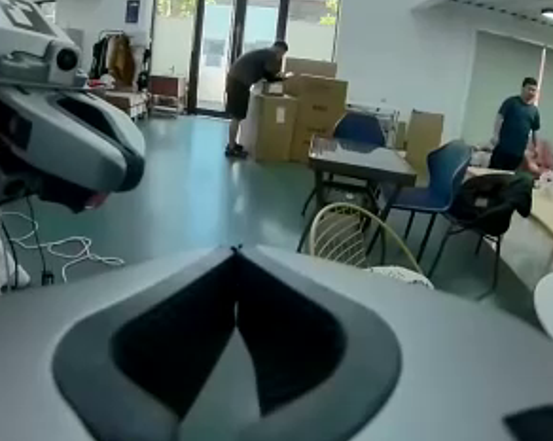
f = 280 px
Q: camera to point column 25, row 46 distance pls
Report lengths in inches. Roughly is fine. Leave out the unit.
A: 5
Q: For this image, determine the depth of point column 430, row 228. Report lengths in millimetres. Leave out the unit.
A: 1922
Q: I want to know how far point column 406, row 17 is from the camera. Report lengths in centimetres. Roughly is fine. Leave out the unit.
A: 354
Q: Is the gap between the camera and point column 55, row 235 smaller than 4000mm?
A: yes
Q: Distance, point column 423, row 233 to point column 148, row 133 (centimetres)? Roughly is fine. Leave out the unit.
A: 354
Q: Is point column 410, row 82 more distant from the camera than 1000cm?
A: no
